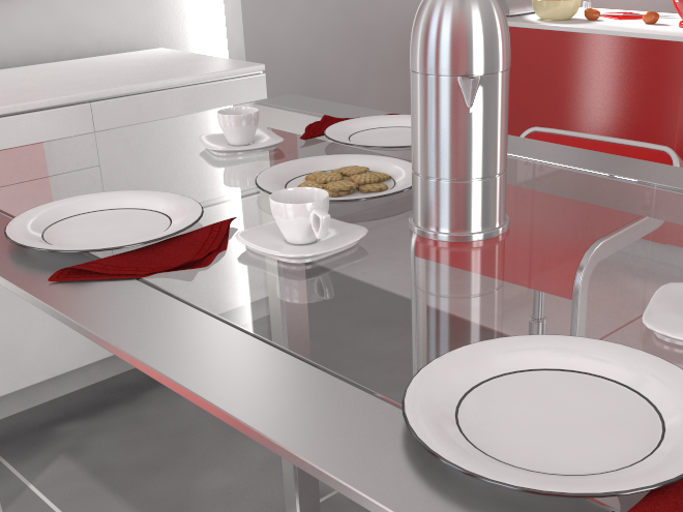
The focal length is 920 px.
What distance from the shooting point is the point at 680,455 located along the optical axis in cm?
56

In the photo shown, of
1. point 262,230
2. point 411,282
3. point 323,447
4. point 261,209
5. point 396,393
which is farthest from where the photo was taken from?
point 261,209

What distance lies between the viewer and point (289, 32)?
3554mm

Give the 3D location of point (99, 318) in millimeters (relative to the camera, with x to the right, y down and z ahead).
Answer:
(-214, 56, 827)

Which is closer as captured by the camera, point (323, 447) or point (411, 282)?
point (323, 447)

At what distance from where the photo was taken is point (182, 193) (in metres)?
1.18

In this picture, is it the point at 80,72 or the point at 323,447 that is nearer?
the point at 323,447

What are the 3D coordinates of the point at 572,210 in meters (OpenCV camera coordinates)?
(0.27, -0.05, 1.06)

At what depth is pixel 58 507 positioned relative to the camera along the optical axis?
2.25 meters

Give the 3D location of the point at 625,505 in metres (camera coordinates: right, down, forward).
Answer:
(0.17, 0.15, 0.53)

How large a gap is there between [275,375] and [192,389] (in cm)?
6

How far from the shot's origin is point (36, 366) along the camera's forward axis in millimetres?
2649

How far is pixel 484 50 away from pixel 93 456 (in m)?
1.89

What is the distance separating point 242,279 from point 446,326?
8.8 inches

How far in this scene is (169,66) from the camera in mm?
2943

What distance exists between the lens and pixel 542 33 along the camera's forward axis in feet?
12.0

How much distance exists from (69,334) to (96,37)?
114 centimetres

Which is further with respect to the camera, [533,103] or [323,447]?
[533,103]

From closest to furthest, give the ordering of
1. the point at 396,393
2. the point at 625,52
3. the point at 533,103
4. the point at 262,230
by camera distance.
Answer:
the point at 396,393, the point at 262,230, the point at 625,52, the point at 533,103

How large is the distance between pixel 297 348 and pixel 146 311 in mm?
164

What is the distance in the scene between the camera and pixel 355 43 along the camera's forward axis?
379 cm

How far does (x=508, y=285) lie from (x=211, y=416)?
1.89 metres

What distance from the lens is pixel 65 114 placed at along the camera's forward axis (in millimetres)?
2532
